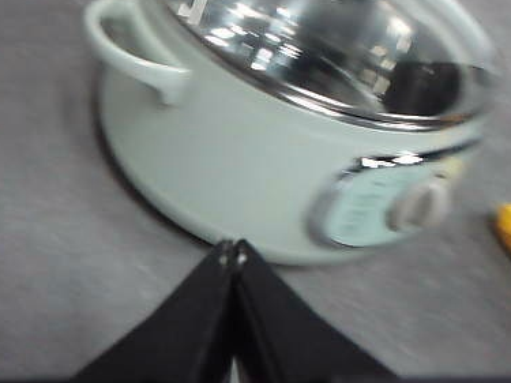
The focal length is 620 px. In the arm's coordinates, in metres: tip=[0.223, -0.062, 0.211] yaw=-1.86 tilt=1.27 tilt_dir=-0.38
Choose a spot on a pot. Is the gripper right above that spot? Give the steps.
Pot: pixel (241, 60)
Going straight down, the gripper lands: below the image
Error right in the image ~ 0.021 m
Error up in the image ~ 0.178 m
Image right, in the arm's axes = (cos(yaw), sin(yaw)) = (cos(-1.86), sin(-1.86)) = (-0.285, -0.958)
Image up, in the arm's axes = (-sin(yaw), cos(yaw)) = (0.958, -0.285)
Move = error right * image right + error up * image up = 0.021 * (-0.285, -0.958) + 0.178 * (0.958, -0.285) = (0.165, -0.071) m
Goal = tip + move = (0.223, -0.062) + (0.165, -0.071) = (0.388, -0.133) m
Distance to move = sqrt(0.165**2 + (-0.071)**2) = 0.180 m
Lined up (within 0.02 m)? 0.180 >= 0.02, so no
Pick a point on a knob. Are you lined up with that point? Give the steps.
Knob: pixel (423, 206)
Going straight down, the gripper lands: below the image
Error right in the image ~ 0.145 m
Error up in the image ~ 0.162 m
Image right, in the arm's axes = (cos(yaw), sin(yaw)) = (cos(-1.86), sin(-1.86)) = (-0.285, -0.958)
Image up, in the arm's axes = (-sin(yaw), cos(yaw)) = (0.958, -0.285)
Move = error right * image right + error up * image up = 0.145 * (-0.285, -0.958) + 0.162 * (0.958, -0.285) = (0.114, -0.185) m
Goal = tip + move = (0.223, -0.062) + (0.114, -0.185) = (0.337, -0.247) m
Distance to move = sqrt(0.114**2 + (-0.185)**2) = 0.217 m
Lined up (within 0.02 m)? 0.217 >= 0.02, so no
